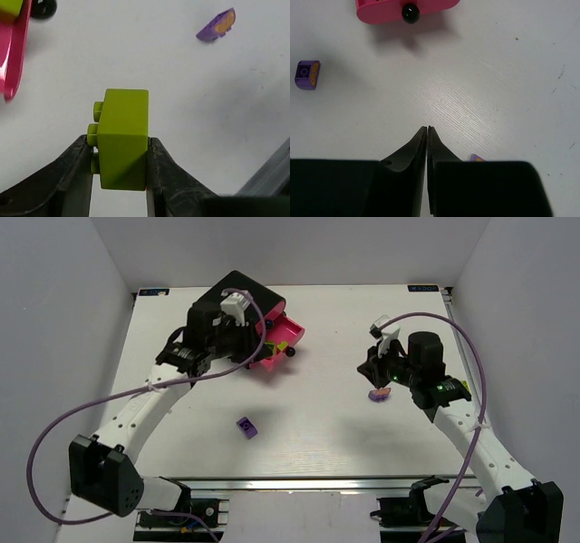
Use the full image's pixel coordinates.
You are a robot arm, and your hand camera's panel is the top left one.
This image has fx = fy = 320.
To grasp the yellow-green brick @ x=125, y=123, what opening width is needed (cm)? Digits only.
2.5
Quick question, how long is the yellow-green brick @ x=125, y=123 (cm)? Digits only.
4.6
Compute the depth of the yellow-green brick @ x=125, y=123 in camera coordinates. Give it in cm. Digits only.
13.2
